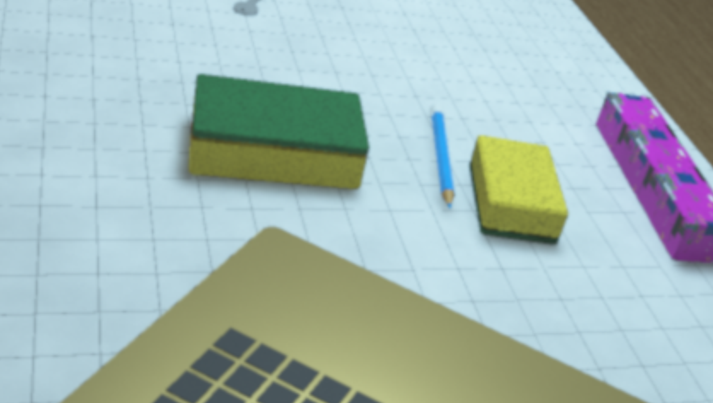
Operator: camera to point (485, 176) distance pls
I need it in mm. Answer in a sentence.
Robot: That's 661 millimeters.
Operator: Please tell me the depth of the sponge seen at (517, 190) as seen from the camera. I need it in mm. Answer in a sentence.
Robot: It's about 652 millimeters away.
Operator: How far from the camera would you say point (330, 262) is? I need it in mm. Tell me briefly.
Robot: Approximately 582 millimeters.
